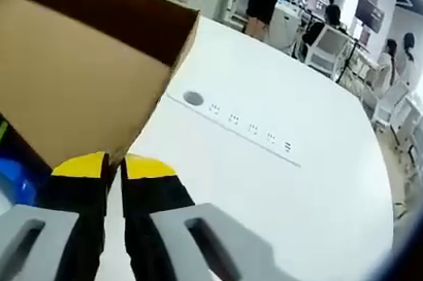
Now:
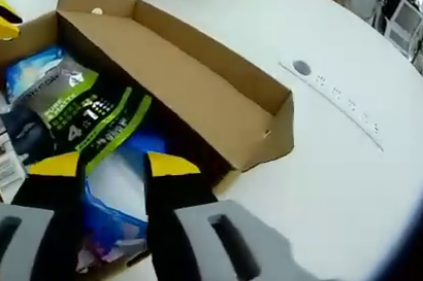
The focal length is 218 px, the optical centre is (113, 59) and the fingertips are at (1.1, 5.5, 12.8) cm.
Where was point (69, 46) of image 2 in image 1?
out of view
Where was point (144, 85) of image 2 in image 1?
[1, 112]
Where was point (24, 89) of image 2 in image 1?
out of view
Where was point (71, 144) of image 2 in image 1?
out of view
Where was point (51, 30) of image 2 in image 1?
out of view
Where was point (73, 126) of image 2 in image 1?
out of view
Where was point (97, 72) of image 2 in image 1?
out of view
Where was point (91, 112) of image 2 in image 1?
out of view
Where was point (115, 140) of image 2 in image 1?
out of view
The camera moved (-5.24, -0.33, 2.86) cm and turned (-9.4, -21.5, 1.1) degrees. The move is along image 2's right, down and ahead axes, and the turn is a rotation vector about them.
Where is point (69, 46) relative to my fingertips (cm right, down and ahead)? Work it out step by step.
In image 1: out of view, so can't triangulate
Estimated depth: about 30.4 cm
Right of the camera = (x - centre x) * depth / focal length = (69 - 113) * 30.4 / 218 = -6.1 cm
Down from the camera = (y - centre y) * depth / focal length = (46 - 59) * 30.4 / 218 = -1.8 cm
Offset = (right, down, depth) - fingertips = (-6.1, -1.8, 30.4) - (1.1, 5.5, 12.8) = (-7.2, -7.3, 17.6) cm
Between the fingers? no
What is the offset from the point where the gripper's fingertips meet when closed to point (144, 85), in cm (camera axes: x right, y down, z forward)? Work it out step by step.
In image 1: (1, 112)
Lens distortion: too large to triangulate
Estimated depth: about 17.7 cm
Right of the camera = (x - centre x) * depth / focal length = (144 - 113) * 17.7 / 218 = 2.5 cm
Down from the camera = (y - centre y) * depth / focal length = (85 - 59) * 17.7 / 218 = 2.1 cm
Offset = (right, down, depth) - fingertips = (2.5, 2.1, 17.7) - (1.1, 5.5, 12.8) = (1.4, -3.4, 4.9) cm
Between the fingers? no
